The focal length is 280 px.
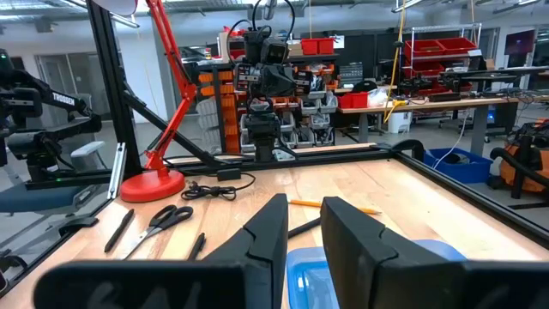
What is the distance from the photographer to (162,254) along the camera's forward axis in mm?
421

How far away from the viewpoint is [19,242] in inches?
77.63

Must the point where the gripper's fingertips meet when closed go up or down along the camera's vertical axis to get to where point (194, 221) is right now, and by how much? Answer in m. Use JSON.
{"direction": "down", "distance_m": 0.103}

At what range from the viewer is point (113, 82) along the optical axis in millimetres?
669

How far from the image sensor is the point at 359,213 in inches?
3.37

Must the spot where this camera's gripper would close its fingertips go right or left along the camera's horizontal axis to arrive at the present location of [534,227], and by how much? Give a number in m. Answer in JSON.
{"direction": "right", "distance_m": 0.358}

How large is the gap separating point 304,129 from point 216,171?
64.57 inches

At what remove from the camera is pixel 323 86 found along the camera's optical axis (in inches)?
84.94

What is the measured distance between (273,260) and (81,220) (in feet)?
2.00

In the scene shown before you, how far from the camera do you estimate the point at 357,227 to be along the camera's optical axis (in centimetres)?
7.5

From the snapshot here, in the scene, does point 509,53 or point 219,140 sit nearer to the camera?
point 219,140

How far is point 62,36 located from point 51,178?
532.9 centimetres

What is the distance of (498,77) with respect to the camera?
10.974ft

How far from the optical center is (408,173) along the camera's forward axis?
0.66 m

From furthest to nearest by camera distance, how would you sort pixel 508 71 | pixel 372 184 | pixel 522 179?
pixel 508 71 > pixel 522 179 > pixel 372 184

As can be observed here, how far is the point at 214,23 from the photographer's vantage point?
4.78 m

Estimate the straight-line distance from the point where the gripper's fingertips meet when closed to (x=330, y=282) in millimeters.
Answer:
277

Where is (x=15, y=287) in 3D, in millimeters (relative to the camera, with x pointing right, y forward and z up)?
(-349, 372, -177)

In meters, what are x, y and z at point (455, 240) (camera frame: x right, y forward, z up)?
(0.261, 0.403, -0.125)

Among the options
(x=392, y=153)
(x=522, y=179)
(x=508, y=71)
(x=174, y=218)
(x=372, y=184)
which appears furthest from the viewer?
(x=508, y=71)

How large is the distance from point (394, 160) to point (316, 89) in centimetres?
151.0

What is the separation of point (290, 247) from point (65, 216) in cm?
245.0

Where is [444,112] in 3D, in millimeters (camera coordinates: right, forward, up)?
(2655, 4360, 667)

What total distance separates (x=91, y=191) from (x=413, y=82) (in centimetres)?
294.8

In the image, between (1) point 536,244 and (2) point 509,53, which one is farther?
(2) point 509,53

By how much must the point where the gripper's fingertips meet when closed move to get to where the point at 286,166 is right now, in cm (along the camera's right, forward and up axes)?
(1.9, 65.7, -1.1)

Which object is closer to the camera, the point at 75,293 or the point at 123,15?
the point at 75,293
